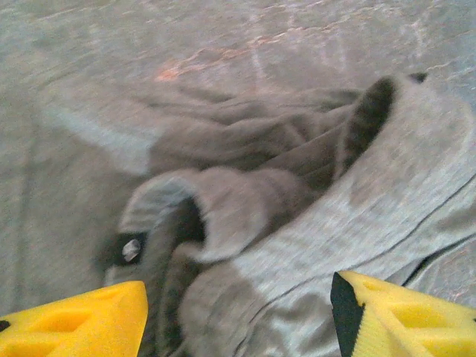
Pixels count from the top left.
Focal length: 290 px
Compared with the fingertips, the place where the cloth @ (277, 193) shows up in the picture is higher.
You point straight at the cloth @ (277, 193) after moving 1.7 cm right and 0.8 cm up.
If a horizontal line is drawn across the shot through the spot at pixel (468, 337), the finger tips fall above it.
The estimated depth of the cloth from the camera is 13.4 cm.
